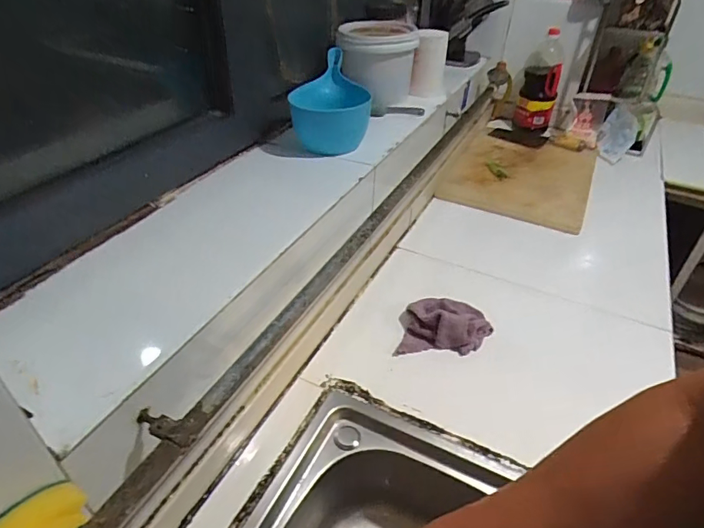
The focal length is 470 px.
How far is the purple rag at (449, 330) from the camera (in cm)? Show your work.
Edge pixels: (402, 326), (492, 326)
Physical span ≈ 15.4 cm
Apparent span = 492 - 402 = 90 px
Depth = focal length * physical span / apparent span = 470 * 15.4 / 90 = 80.4 cm
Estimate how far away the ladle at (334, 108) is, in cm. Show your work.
Edge pixels: (334, 46), (334, 156)
Physical span ≈ 19.8 cm
Apparent span = 156 - 46 = 110 px
Depth = focal length * physical span / apparent span = 470 * 19.8 / 110 = 84.6 cm
